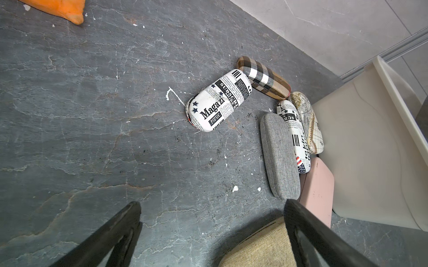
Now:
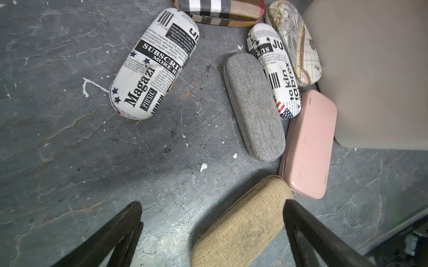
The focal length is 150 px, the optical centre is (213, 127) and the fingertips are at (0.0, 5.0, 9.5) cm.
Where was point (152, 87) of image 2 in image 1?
[220, 111]
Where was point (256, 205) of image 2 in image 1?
[278, 236]
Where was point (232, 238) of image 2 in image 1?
[258, 261]
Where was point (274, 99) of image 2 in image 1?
[294, 153]
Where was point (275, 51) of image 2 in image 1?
[297, 121]
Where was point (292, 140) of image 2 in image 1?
[303, 191]
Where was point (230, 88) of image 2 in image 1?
[265, 134]
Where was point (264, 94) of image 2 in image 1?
[289, 147]
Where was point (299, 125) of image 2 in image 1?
[309, 181]
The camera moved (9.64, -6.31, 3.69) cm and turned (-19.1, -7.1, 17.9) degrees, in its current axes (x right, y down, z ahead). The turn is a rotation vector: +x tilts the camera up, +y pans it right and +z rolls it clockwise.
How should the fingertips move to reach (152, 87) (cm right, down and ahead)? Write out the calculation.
Match in image 1: (220, 111)
Lens distortion: small
Without the rotation = (220, 111) rotated by (19.1, 7.1, -17.9) degrees = (226, 52)
Disparity in x = 226 - 152 = 74 px
Pixels from centre = 226 - 213 = 13 px
Depth = (focal length * move right - pixels from centre * move ahead) / disparity = (150 * 9.64 - 13 * 3.69) / 74 = (1446 - 47.97) / 74 = 1398.03 / 74 = 18.9 cm
Right of the camera ~ -7.7 cm
Down from the camera ~ -4.8 cm
Offset = (right, down, depth) - fingertips = (-7.7, -4.8, 18.9) - (0.0, 5.0, 9.5) = (-7.7, -9.8, 9.4) cm
Between the fingers? no
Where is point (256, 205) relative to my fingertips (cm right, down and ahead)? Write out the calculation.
Match in image 1: (278, 236)
Lens distortion: small
Without the rotation = (278, 236) rotated by (19.1, 7.1, -17.9) degrees = (311, 153)
Disparity in x = 311 - 256 = 55 px
Pixels from centre = 311 - 213 = 98 px
Depth = (focal length * move right - pixels from centre * move ahead) / disparity = (150 * 9.64 - 98 * 3.69) / 55 = (1446 - 361.62) / 55 = 1084.38 / 55 = 19.7 cm
Right of the camera ~ 5.6 cm
Down from the camera ~ 9.7 cm
Offset = (right, down, depth) - fingertips = (5.6, 9.7, 19.7) - (0.0, 5.0, 9.5) = (5.6, 4.7, 10.2) cm
Between the fingers? no
